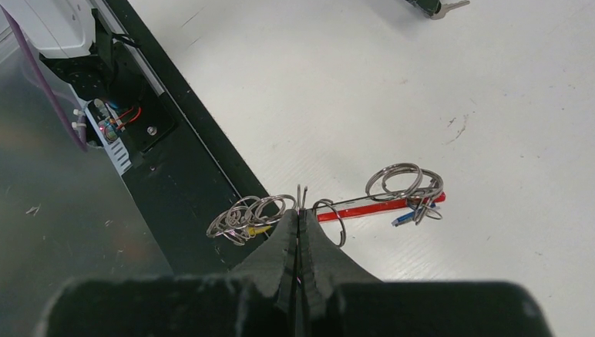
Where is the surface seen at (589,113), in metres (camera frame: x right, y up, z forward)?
(0.332, 0.062, 0.371)

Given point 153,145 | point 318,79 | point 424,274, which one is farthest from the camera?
point 153,145

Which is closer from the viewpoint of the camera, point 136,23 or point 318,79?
point 318,79

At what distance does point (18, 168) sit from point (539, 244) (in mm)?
751

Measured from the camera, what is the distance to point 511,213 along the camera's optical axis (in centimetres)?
36.5

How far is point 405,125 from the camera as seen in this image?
0.416m

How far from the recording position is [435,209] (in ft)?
1.259

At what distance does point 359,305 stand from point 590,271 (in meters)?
0.436

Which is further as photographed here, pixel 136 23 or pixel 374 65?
pixel 136 23

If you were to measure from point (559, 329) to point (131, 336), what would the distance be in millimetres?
438

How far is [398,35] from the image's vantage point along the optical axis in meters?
0.448

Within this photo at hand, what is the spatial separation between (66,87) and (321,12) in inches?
16.80

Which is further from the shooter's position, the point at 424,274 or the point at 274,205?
the point at 274,205

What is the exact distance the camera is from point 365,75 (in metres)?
0.445

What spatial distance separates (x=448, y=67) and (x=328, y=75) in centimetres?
15.4

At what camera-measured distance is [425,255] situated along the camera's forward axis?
37.5 centimetres

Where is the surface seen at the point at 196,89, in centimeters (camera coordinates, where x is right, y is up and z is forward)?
(-15.1, 11.7, 50.1)

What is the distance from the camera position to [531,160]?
0.373 m

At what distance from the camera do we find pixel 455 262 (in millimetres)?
366

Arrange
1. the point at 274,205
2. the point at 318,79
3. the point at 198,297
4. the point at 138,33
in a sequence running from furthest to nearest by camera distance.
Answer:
the point at 138,33 > the point at 318,79 > the point at 274,205 > the point at 198,297

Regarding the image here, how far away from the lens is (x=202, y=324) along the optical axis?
0.030m

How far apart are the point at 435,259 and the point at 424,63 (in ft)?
0.808

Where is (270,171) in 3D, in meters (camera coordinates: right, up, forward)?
(-0.035, -0.004, 0.442)
